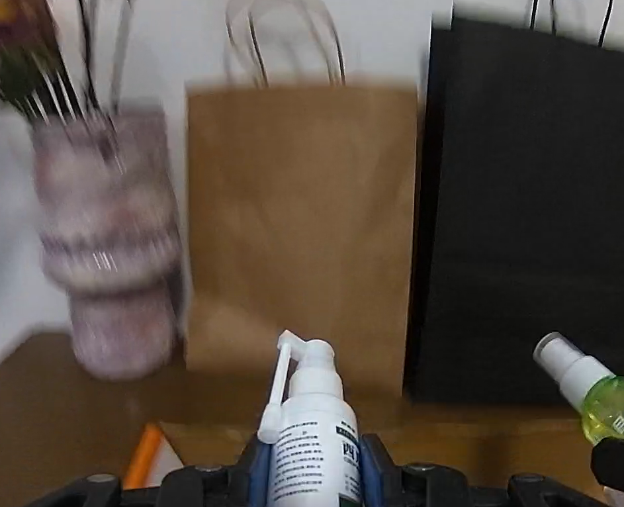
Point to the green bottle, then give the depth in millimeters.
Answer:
[617, 406], 158 millimeters

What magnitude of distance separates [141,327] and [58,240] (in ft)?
0.369

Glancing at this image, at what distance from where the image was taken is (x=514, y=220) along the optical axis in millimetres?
357

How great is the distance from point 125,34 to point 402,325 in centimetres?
38.5

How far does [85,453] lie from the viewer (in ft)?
1.083

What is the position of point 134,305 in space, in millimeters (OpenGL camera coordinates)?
(-159, -43, -421)

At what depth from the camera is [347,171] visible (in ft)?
1.312

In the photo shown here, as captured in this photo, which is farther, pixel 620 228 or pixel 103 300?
pixel 103 300

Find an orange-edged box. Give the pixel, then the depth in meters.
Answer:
[144,456], 0.238 meters

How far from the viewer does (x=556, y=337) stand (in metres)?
0.211

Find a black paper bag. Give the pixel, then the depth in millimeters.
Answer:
(558, 221), 352 millimeters

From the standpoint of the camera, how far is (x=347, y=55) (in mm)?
429

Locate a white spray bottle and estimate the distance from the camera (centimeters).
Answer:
(313, 479), 11.6 centimeters

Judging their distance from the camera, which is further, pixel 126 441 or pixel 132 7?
pixel 132 7

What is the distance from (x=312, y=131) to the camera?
15.74 inches

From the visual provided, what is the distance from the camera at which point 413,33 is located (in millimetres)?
417

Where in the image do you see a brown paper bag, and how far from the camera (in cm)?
(300, 228), 41.5 cm

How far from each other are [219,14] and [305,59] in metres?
0.094

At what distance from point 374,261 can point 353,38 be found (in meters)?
0.206

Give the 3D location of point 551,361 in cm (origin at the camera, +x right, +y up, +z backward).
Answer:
(11.0, -4.7, -20.3)

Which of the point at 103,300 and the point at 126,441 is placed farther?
the point at 103,300

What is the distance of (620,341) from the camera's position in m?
0.371
